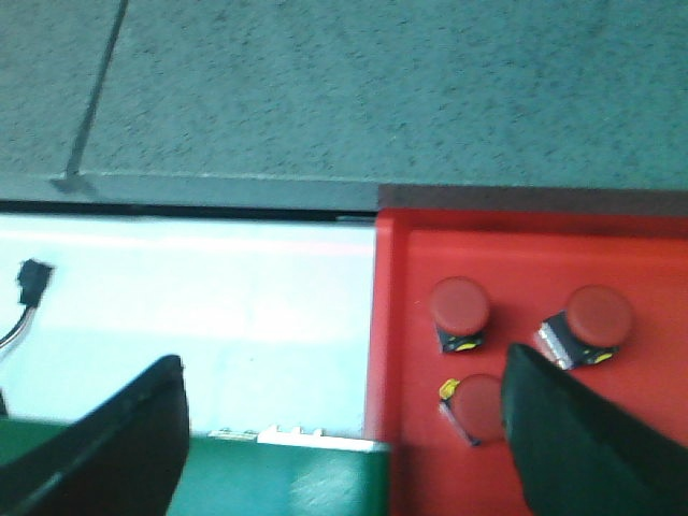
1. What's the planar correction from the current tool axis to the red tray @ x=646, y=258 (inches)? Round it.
9 inches right; 3 inches down
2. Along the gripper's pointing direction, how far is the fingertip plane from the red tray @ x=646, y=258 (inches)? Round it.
roughly 10 inches
